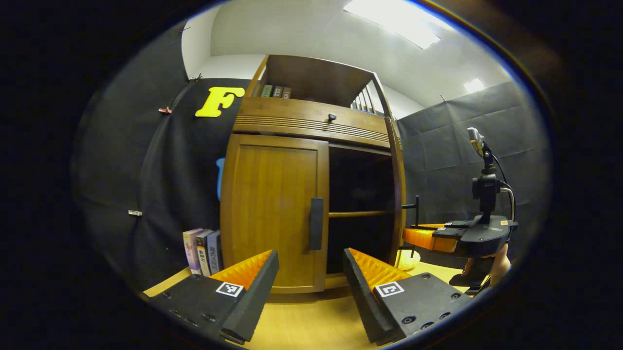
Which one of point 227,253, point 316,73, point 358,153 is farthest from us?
point 316,73

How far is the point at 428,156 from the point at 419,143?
6.62 inches

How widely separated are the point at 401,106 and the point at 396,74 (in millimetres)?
647

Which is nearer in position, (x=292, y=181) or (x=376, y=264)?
(x=376, y=264)

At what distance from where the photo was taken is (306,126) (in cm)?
43.1

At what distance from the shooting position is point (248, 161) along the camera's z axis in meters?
0.383

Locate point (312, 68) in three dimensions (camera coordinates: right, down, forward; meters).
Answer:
(0.013, -0.666, 0.645)

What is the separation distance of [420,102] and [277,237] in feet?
11.332

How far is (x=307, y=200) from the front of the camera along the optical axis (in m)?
0.398

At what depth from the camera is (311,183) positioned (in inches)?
16.05

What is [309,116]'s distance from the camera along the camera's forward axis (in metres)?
0.442

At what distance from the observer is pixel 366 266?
4.09 inches

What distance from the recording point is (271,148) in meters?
0.402

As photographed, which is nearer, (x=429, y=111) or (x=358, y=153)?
(x=358, y=153)

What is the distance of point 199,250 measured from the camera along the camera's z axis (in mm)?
383

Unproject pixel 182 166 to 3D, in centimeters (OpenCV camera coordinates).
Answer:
(-69.8, -7.0, 64.1)

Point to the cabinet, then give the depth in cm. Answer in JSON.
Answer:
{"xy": [311, 116], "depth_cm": 44.3}

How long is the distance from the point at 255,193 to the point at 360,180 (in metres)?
0.534
